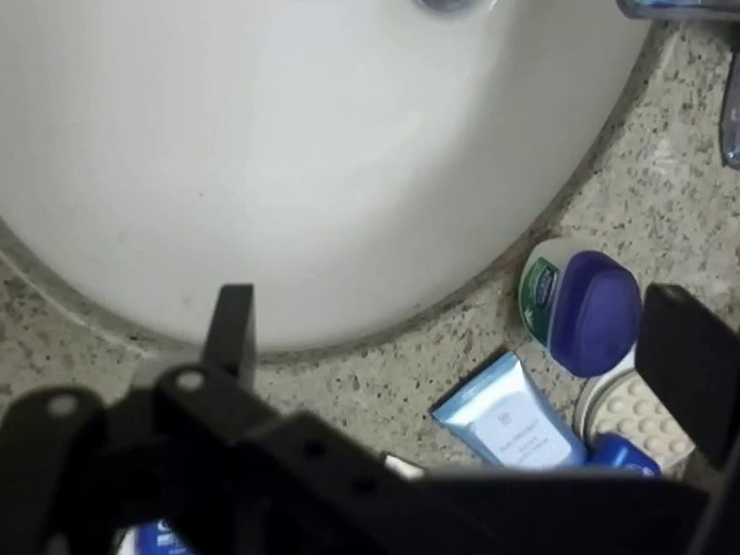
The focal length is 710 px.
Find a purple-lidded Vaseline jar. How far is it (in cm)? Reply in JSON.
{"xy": [579, 312], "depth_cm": 30.9}
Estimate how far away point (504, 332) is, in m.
0.37
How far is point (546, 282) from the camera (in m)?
0.33
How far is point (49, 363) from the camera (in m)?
0.32
